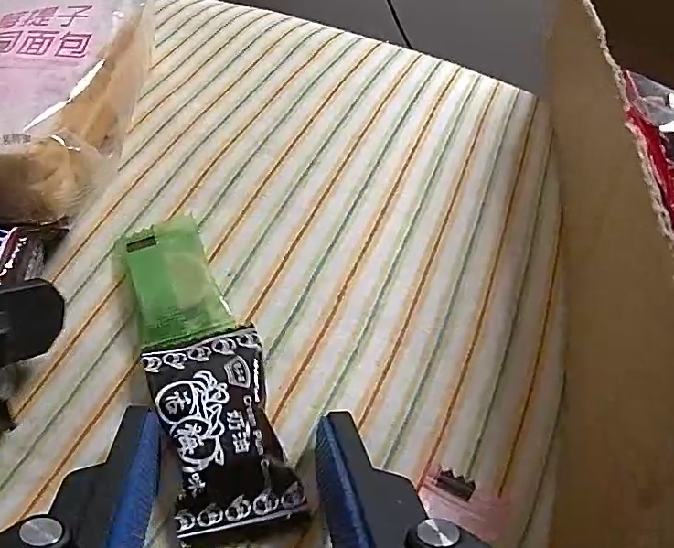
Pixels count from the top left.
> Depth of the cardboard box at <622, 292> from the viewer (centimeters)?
11 cm.
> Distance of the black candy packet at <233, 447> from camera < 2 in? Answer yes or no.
No.
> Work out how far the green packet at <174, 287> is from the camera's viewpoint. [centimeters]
14 cm.
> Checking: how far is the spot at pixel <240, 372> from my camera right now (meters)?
0.12 m.
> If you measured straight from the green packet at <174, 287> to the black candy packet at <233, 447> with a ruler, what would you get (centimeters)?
5 cm.
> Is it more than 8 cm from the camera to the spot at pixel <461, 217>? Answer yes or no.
Yes.
